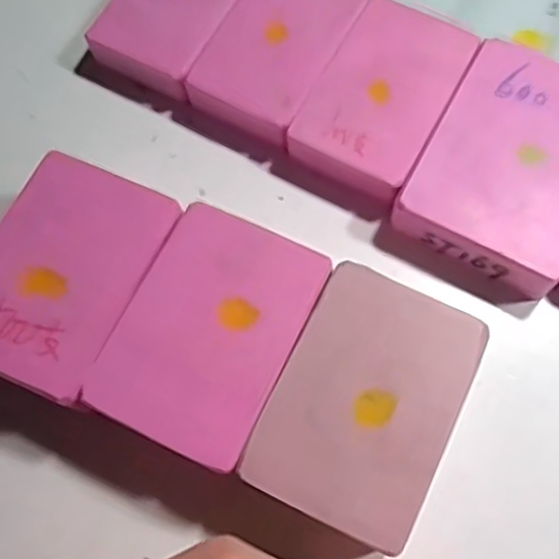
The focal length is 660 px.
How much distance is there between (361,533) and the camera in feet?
0.583

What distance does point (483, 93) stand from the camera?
223 millimetres

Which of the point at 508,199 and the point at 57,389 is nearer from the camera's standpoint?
the point at 57,389

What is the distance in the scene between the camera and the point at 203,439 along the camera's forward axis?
18.4 cm

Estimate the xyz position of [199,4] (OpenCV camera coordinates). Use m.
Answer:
(-0.030, -0.103, 0.246)

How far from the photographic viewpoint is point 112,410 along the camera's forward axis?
0.190m

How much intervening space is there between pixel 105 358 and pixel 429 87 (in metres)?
0.139

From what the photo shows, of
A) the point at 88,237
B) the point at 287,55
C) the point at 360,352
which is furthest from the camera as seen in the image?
the point at 287,55

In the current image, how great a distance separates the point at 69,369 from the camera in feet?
0.628

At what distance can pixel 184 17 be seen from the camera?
0.800ft

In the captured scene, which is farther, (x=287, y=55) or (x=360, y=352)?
(x=287, y=55)

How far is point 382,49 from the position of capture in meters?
0.234

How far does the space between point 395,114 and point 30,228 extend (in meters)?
0.124

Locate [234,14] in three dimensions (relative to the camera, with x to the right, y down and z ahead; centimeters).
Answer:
(-1.7, -9.8, 24.5)

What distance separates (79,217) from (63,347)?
0.136ft

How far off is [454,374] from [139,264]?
0.098 m

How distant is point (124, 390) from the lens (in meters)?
0.191

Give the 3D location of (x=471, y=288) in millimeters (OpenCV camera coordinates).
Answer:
(66, 3, 225)

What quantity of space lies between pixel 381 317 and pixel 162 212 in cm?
7.5

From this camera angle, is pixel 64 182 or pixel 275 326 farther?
pixel 64 182

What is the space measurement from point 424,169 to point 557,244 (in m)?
0.049

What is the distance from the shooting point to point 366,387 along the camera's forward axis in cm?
18.1

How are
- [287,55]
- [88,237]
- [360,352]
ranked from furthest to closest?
[287,55] → [88,237] → [360,352]
